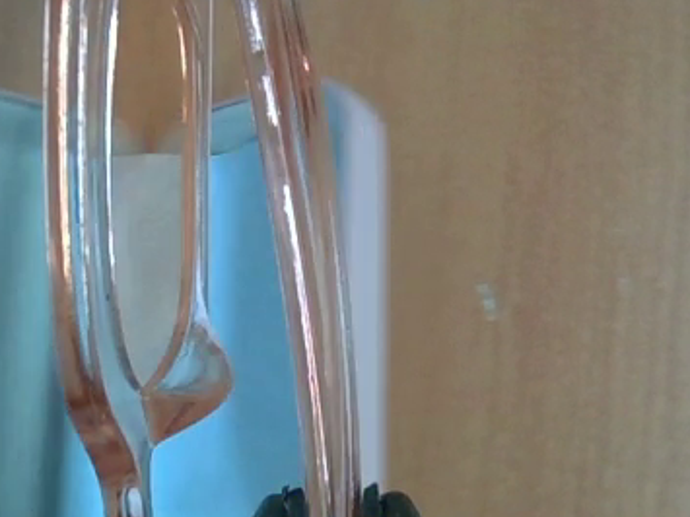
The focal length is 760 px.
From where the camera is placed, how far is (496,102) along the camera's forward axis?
0.210m

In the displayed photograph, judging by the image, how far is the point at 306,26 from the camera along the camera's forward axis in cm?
21.4

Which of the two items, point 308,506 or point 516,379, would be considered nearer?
point 308,506

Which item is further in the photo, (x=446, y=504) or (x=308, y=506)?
(x=446, y=504)

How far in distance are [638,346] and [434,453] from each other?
5.9 cm

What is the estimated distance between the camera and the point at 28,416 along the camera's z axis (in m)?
0.181

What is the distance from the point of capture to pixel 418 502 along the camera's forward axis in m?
0.193

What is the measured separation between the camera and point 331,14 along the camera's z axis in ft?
0.710

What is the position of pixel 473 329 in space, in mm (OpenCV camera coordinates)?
(33, 19, 200)

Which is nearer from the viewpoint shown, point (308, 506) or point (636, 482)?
point (308, 506)

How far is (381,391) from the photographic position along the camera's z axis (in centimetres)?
19.6

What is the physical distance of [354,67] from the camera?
213 mm

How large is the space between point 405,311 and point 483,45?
0.254ft

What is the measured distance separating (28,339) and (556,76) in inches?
6.10

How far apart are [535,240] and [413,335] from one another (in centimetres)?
4.1

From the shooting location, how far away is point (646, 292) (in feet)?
0.654

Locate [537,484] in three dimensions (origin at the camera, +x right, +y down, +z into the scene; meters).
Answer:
(0.048, 0.057, 0.192)
